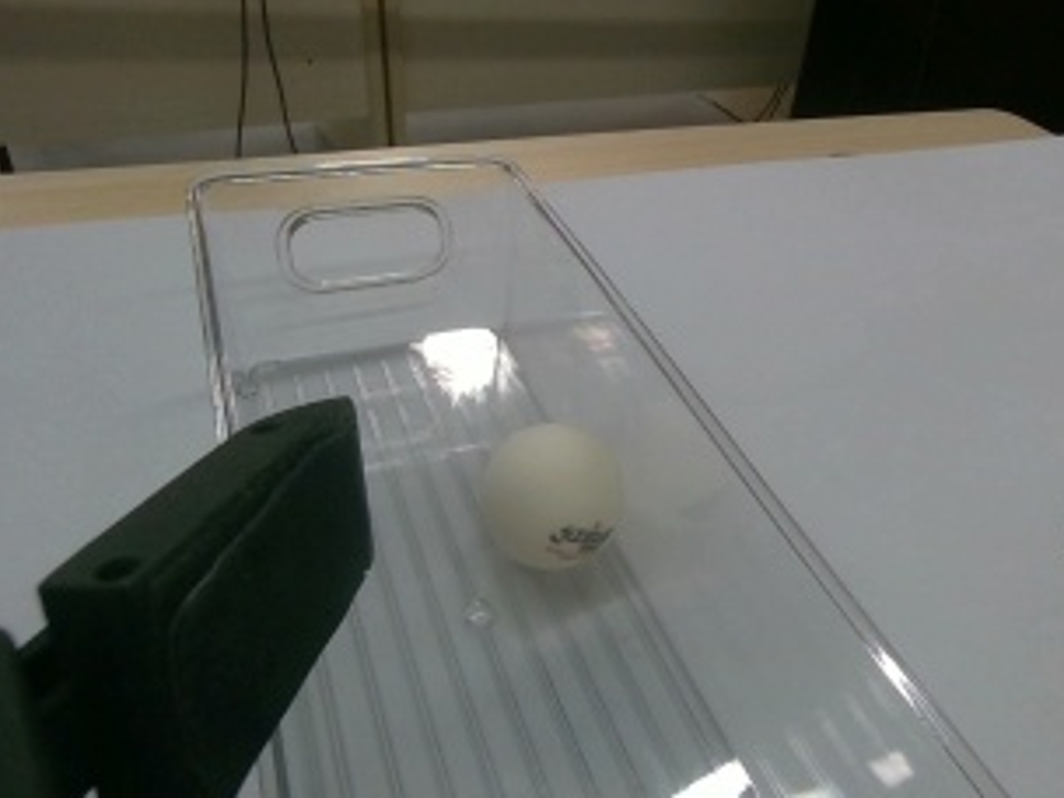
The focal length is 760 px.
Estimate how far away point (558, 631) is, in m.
0.209
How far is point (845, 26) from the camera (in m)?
1.344
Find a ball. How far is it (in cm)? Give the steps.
Position in the image: (551, 495)
Opposite edges: (551, 425), (551, 568)
Size in pixels = 568 − 425 = 143 px
Actual size ≈ 3.8 cm
Depth = focal length × actual size / size in pixels = 760 × 3.8 / 143 = 20.2 cm
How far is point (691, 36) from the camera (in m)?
1.653
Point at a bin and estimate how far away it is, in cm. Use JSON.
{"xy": [236, 274], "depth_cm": 24.6}
